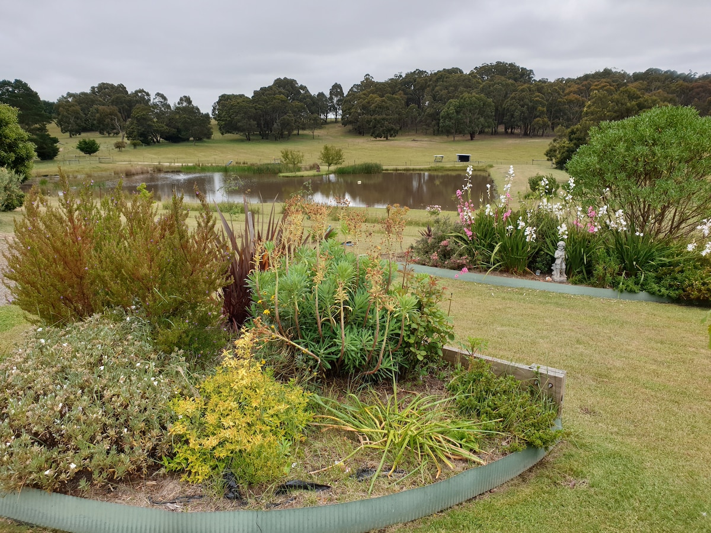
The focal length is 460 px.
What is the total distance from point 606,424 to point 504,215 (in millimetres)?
5559

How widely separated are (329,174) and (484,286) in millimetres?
38978

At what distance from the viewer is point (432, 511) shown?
2.72 meters

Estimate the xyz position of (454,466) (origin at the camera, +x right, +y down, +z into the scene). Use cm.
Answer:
(62, 126, 293)

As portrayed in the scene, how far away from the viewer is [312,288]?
12.1 feet

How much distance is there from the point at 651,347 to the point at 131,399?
5.30 metres

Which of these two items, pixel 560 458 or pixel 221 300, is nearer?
pixel 560 458

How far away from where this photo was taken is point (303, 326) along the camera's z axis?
3664mm

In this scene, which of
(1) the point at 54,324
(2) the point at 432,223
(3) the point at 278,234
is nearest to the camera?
(1) the point at 54,324

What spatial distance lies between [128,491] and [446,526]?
5.93 ft

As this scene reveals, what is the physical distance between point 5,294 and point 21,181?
1306cm

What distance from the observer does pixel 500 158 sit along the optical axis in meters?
56.8

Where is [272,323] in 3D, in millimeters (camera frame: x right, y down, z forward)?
(-689, 473, 3842)

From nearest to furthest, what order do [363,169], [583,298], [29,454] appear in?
[29,454] < [583,298] < [363,169]

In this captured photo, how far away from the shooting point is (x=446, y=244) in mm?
9000

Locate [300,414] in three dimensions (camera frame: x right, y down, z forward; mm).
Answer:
(-353, 942, 2959)

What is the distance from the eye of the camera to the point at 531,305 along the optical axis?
6.84 m

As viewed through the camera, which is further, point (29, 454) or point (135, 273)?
point (135, 273)

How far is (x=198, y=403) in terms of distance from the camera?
9.07 ft

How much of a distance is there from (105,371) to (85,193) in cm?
293

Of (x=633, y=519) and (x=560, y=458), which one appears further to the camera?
(x=560, y=458)

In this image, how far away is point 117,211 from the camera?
505cm

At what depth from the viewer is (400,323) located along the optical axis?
12.1 ft
